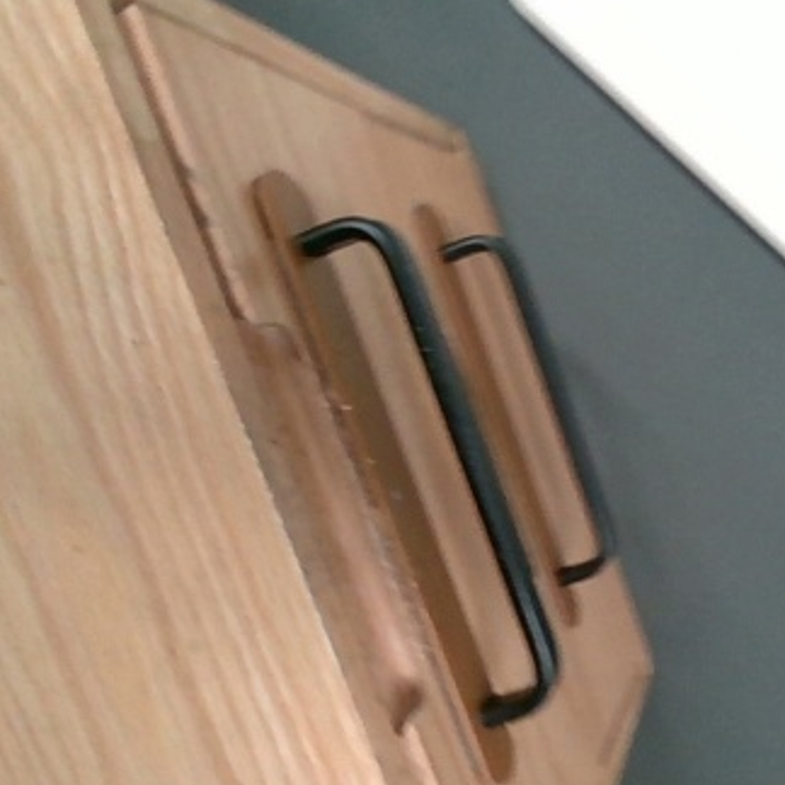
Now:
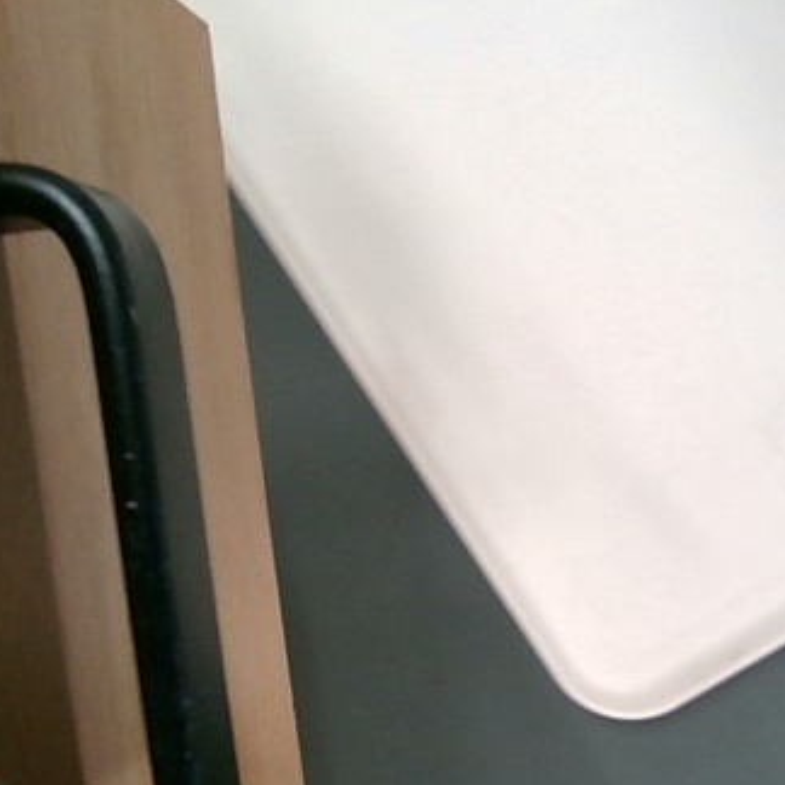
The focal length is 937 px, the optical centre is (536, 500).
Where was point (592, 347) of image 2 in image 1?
out of view
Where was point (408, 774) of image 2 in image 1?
out of view
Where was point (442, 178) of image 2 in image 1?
[771, 39]
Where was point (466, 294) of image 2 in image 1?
out of view
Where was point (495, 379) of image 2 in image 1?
out of view
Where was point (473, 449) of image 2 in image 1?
out of view
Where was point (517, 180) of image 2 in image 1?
out of view
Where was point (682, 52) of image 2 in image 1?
out of view
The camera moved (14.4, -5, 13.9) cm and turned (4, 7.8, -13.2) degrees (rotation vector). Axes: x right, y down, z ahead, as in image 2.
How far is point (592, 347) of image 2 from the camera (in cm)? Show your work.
Same point in image 1: out of view, so can't triangulate
Depth by eye ≈ 38.3 cm
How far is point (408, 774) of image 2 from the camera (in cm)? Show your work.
Same point in image 1: out of view, so can't triangulate
Depth by eye ≈ 41.7 cm
